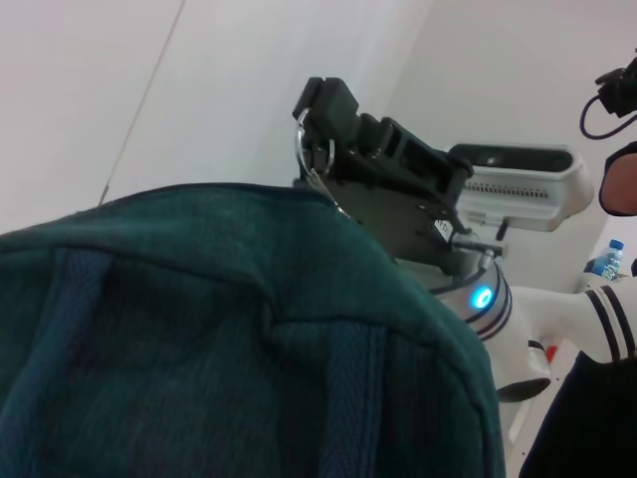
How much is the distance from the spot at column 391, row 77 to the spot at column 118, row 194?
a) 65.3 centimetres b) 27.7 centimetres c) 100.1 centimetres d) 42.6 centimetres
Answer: c
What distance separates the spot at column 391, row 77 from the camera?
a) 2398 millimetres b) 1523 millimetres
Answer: b
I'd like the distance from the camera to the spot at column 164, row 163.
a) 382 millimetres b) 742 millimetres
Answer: b
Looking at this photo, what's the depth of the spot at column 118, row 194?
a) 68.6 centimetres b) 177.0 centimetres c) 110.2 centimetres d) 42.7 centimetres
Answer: a
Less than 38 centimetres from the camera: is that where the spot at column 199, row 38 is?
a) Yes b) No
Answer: b
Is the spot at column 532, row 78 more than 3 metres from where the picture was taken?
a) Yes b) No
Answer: b
